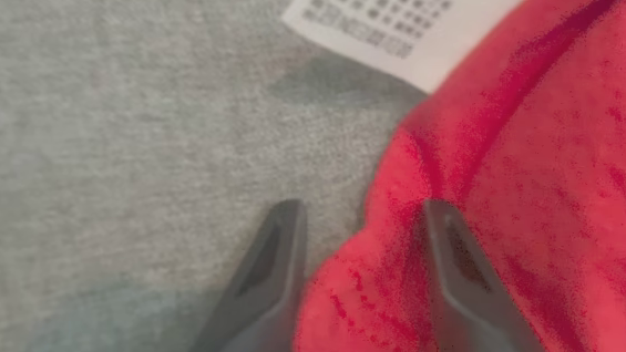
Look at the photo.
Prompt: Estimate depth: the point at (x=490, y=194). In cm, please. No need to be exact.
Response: Approx. 10 centimetres.

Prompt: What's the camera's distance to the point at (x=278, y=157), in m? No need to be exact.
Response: Approx. 0.09 metres.

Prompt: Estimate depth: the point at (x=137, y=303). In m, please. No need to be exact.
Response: Approx. 0.08 metres.

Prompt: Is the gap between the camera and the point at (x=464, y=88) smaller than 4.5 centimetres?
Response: No.

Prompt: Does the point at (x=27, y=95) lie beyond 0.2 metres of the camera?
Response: No.

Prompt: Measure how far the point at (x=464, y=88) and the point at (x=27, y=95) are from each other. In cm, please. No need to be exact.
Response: Approx. 7 centimetres.

